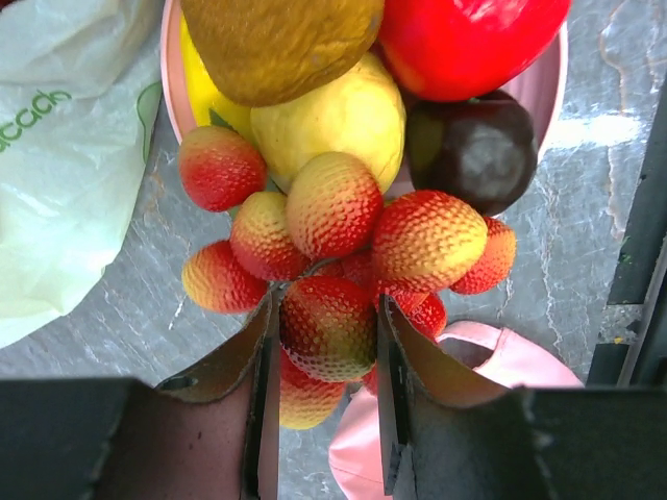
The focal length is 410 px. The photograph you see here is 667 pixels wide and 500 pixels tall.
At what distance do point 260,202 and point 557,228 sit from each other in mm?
186

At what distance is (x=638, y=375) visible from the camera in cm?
29.9

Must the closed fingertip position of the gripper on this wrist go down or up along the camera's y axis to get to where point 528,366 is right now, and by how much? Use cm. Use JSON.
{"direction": "down", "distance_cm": 5.9}

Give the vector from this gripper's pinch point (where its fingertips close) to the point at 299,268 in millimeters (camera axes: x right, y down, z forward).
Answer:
(-15, -12, 23)

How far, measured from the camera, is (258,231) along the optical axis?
16.4cm

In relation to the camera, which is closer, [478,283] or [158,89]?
[478,283]

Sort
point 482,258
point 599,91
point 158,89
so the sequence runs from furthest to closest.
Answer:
point 158,89, point 599,91, point 482,258

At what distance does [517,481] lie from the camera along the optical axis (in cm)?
2.9

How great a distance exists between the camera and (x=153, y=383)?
0.383 meters

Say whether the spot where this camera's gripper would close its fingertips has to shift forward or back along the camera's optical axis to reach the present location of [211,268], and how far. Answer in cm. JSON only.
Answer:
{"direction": "forward", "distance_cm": 2.9}

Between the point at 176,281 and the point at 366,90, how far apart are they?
0.223 meters

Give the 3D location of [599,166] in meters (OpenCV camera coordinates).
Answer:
(0.147, -0.048, 0.228)

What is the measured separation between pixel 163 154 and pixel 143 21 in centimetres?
9.0

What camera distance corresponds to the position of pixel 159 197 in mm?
280

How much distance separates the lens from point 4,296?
0.231 m

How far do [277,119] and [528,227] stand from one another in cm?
17.0

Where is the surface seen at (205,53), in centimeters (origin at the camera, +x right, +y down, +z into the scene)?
(-4.3, -6.4, 13.1)

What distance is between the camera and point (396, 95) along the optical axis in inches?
6.82

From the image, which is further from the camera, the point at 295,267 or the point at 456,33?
the point at 295,267

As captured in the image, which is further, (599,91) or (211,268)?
(599,91)

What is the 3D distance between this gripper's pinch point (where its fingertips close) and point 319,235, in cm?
2.5

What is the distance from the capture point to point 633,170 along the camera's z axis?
0.744ft

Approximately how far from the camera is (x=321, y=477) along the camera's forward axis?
0.218ft

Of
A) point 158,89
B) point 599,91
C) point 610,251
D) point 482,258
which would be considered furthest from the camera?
point 610,251

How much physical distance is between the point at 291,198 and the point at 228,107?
7.8cm

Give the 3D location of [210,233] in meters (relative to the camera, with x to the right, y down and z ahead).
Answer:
(-0.092, -0.012, 0.289)

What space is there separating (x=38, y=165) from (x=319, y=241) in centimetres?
16.6
